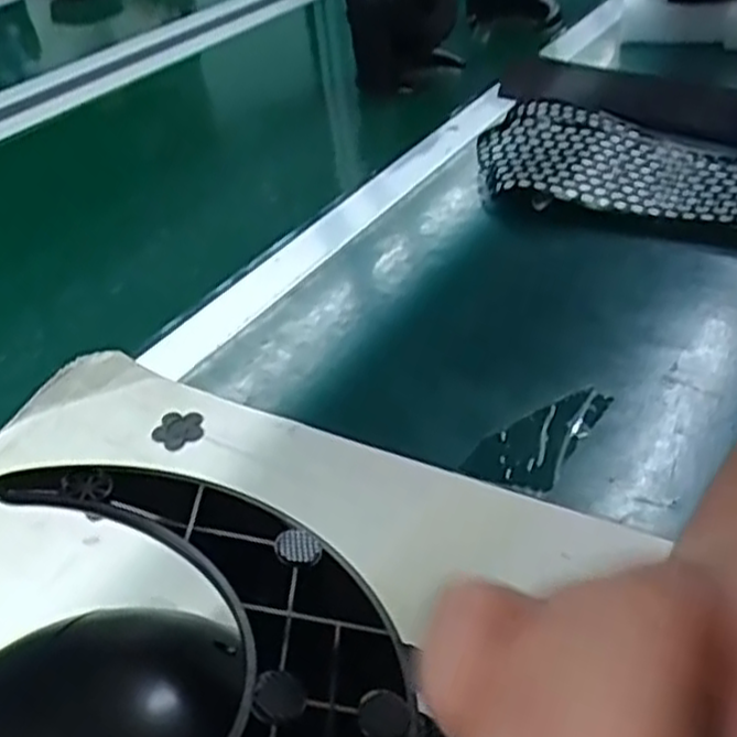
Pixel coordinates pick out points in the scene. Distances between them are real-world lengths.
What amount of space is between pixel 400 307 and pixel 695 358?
17.4 centimetres

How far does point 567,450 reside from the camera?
409mm

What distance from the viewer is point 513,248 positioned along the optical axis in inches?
22.24

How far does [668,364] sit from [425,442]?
14.3 cm

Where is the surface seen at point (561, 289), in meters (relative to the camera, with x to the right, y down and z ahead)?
(0.121, -0.050, 0.521)

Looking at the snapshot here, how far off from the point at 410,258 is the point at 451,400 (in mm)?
145

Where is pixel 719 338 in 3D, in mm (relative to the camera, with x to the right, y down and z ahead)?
(198, -17, 469)

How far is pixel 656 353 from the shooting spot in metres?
0.461

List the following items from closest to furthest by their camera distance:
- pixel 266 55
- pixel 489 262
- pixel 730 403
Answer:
pixel 730 403
pixel 489 262
pixel 266 55

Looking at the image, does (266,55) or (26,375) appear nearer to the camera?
(26,375)

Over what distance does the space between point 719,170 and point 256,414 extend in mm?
391

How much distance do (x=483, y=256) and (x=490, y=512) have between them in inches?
8.74

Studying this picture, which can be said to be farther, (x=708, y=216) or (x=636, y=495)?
(x=708, y=216)

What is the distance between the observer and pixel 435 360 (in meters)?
0.482

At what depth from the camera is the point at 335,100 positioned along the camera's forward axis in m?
0.980

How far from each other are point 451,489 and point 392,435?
4.9cm

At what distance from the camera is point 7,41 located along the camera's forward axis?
4.788ft

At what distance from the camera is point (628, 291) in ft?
1.704

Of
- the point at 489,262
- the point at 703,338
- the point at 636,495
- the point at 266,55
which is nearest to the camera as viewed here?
the point at 636,495

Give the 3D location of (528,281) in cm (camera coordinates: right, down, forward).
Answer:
(10.1, -5.5, 52.8)

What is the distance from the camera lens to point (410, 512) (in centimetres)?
38.7

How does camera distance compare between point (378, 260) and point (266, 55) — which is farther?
point (266, 55)

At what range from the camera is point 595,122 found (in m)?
0.650
